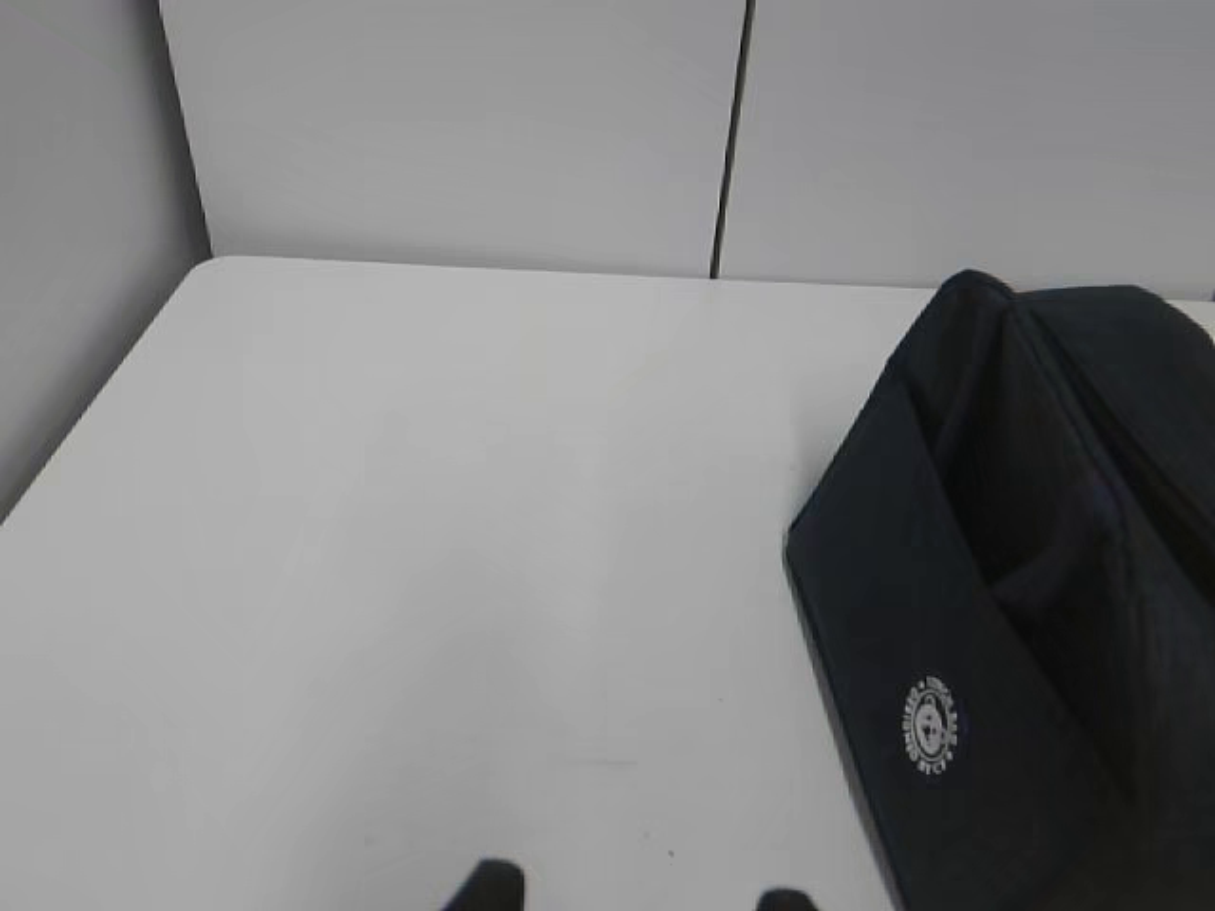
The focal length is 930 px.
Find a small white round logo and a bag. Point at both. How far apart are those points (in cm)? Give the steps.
Small white round logo: at (931, 720), depth: about 36.3 cm
Bag: at (1001, 541), depth: about 34.9 cm
Difference across the image: about 7.4 cm
Depth difference = 36.3 - 34.9 = 1.4 cm
Distance = sqrt(difference across the image^2 + depth difference^2) = sqrt(7.4^2 + 1.4^2) = 7.5 cm
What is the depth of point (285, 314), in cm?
68.1
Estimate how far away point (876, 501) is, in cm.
42.7
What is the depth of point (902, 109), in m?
0.671
